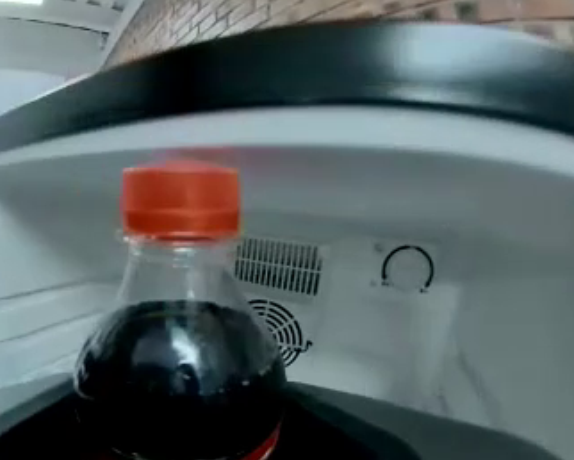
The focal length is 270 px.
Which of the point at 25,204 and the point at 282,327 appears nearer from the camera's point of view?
the point at 25,204

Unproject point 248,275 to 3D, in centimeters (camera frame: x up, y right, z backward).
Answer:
(-5.4, -4.4, -31.8)

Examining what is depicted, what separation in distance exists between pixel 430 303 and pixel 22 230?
1.348 ft

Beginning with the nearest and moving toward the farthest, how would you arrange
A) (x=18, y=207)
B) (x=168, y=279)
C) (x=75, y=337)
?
(x=168, y=279) < (x=18, y=207) < (x=75, y=337)

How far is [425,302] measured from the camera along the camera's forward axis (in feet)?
0.89

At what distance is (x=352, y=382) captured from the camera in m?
0.28

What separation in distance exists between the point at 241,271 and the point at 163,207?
27.0cm

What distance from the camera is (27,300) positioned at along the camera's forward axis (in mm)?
182

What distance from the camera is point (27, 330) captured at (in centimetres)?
18.0

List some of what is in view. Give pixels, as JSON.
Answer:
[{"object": "small cola bottle", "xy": [182, 384]}]

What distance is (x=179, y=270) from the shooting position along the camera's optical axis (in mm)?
62

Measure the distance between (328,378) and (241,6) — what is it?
1.08 m

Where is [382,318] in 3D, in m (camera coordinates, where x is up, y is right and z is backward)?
(-0.088, 0.102, -0.281)

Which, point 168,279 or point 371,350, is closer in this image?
point 168,279

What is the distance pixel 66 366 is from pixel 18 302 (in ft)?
0.35

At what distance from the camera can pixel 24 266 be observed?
17.8 cm

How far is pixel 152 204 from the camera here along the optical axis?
57mm

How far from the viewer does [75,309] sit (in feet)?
0.79
